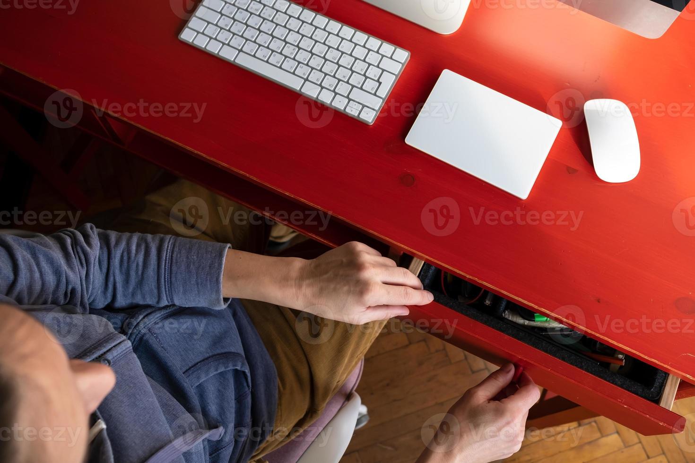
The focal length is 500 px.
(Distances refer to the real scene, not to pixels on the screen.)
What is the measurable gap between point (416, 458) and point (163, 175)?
0.90 meters

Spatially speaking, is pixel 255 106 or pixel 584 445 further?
pixel 584 445

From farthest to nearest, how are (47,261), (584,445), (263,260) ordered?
(584,445) > (263,260) > (47,261)

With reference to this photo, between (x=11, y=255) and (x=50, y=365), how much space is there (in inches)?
12.5

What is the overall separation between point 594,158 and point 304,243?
58 cm

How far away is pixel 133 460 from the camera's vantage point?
0.57 metres

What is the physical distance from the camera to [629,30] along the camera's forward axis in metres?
0.74

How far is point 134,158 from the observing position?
1.46 meters

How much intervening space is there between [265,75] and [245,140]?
11cm

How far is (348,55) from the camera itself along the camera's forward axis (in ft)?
2.50

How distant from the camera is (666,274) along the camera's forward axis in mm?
686

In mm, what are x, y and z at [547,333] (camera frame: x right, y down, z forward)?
(313, 159, 776)

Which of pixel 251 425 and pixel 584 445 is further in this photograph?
pixel 584 445

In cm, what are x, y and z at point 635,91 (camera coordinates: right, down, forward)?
(44, -22, 77)

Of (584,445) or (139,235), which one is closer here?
(139,235)

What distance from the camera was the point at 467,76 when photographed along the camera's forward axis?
2.54 ft

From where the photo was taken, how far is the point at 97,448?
1.73 feet

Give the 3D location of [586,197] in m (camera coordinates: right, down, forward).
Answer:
(0.34, -0.05, 0.72)

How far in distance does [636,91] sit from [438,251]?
405mm

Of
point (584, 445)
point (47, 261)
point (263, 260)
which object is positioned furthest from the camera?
point (584, 445)

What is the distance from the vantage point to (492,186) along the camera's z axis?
0.72 m

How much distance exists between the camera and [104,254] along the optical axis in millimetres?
703

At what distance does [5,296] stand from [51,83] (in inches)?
14.4
